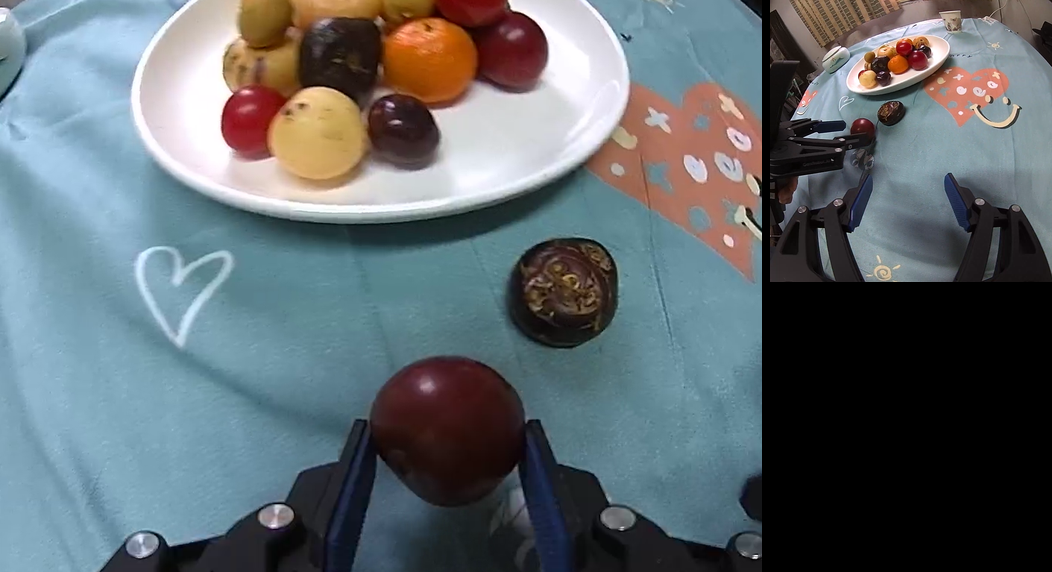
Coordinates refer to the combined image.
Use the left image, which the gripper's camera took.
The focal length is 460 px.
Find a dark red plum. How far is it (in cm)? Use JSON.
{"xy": [446, 429], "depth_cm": 10.2}
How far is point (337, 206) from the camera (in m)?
0.143
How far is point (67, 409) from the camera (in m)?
0.137
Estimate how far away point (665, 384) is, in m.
0.165
